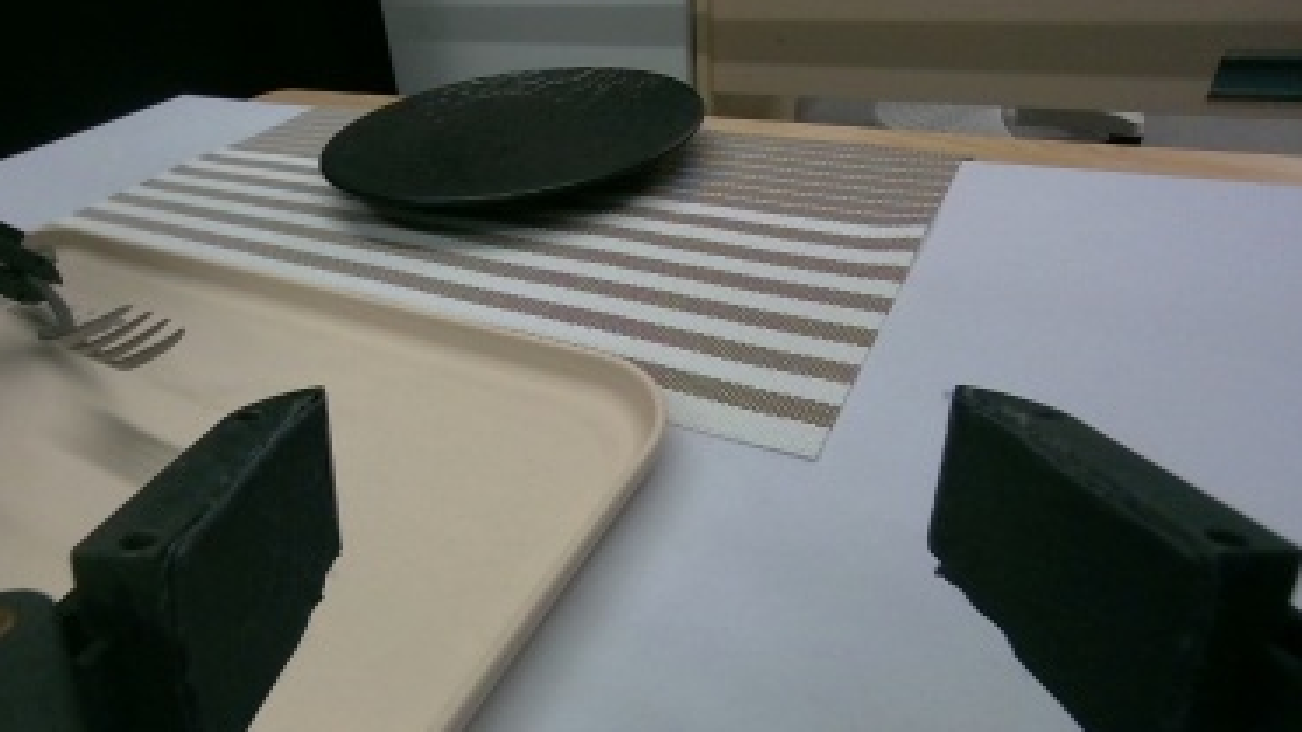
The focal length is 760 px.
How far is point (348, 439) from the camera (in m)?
0.241
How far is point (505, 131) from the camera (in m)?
0.444
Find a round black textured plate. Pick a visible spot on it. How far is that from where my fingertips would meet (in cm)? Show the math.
Where the fingertips would meet: at (629, 418), depth ~ 11.2 cm
Round black textured plate: at (512, 138), depth ~ 43.7 cm
Ahead = object depth - fingertip depth = 43.7 - 11.2 = 32.5 cm
Right of the fingertips ~ -4.1 cm
Down from the fingertips ~ -14.2 cm
Distance = sqrt(ahead**2 + right**2 + down**2) = sqrt(32.5**2 + (-4.1)**2 + (-14.2)**2) = 35.7 cm
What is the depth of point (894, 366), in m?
0.243
